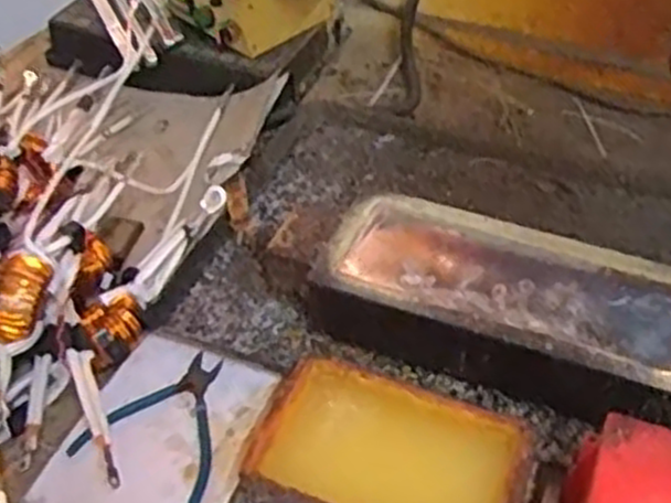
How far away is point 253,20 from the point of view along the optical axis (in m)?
1.048

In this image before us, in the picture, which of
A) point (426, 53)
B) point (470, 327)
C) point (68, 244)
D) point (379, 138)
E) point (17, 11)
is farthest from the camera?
point (17, 11)

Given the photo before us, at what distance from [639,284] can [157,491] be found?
45.0 cm

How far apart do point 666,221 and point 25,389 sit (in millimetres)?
681

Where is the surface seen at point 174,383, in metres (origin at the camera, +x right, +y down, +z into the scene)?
(-0.146, 0.120, 0.780)

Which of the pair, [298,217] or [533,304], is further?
[298,217]

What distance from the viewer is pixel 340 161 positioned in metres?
1.012

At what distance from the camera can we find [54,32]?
116.9 centimetres

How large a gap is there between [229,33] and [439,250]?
0.456 meters

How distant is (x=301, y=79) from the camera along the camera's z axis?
112.7 cm

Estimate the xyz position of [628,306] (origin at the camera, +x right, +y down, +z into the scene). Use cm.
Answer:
(25.3, 4.7, 73.3)

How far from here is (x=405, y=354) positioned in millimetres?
772

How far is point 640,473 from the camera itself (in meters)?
0.582

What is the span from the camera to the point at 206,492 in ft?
2.296

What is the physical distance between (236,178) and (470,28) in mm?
463

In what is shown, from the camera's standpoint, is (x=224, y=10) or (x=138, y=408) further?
(x=224, y=10)

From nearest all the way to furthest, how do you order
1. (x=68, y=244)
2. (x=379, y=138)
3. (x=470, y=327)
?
(x=470, y=327), (x=68, y=244), (x=379, y=138)

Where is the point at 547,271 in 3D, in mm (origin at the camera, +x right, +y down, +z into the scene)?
(191, 18, 764)

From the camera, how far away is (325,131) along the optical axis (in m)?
1.048

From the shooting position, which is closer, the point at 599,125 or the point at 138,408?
the point at 138,408

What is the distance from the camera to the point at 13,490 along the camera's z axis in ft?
2.348

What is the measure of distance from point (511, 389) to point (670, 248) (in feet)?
0.948

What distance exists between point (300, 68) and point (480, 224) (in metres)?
0.428
